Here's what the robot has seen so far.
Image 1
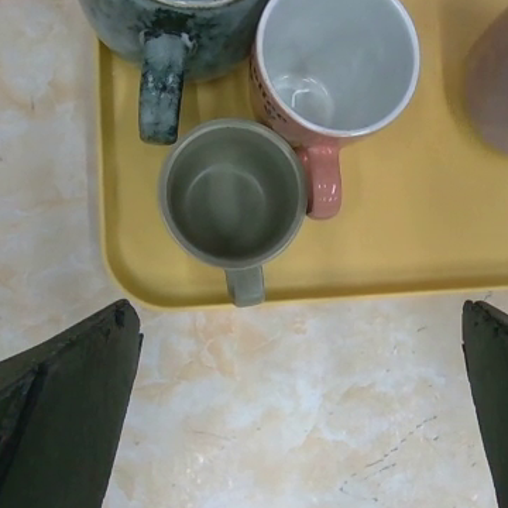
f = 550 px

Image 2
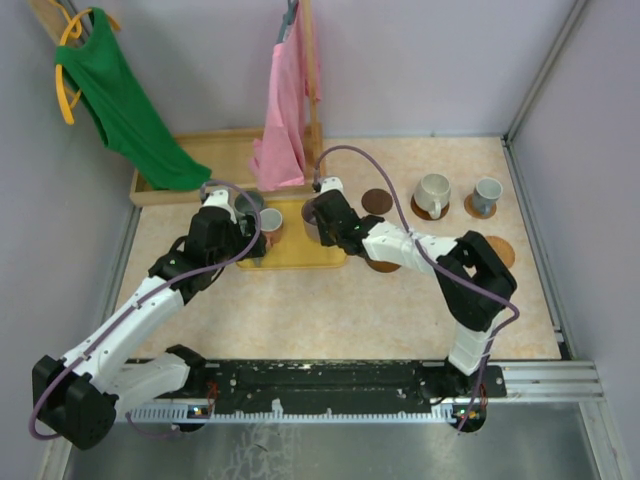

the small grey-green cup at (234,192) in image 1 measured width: 6.5 centimetres
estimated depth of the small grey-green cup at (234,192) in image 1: 29.1 centimetres
